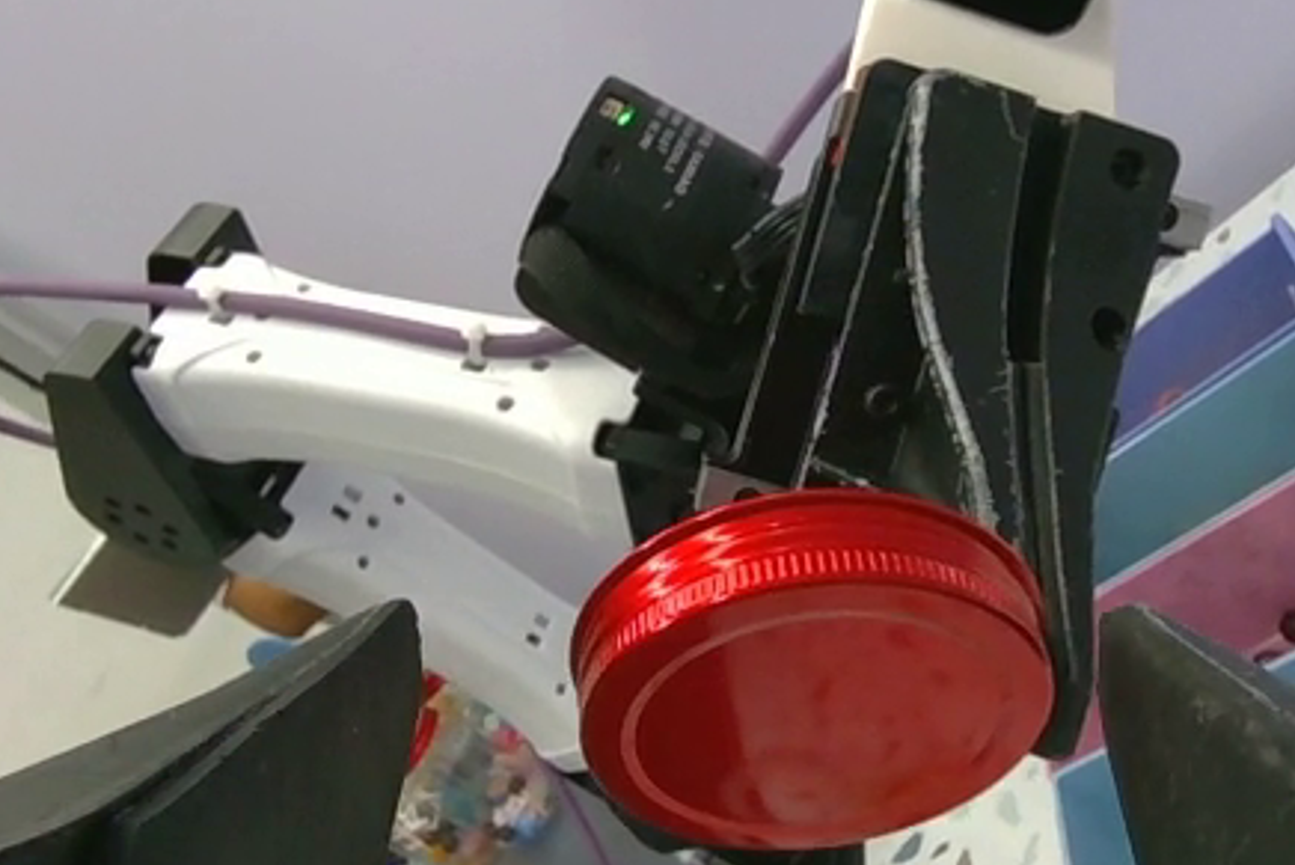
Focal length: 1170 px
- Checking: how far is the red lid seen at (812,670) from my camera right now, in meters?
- 0.138 m.
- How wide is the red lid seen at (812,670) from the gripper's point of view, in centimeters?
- 5.5 cm.
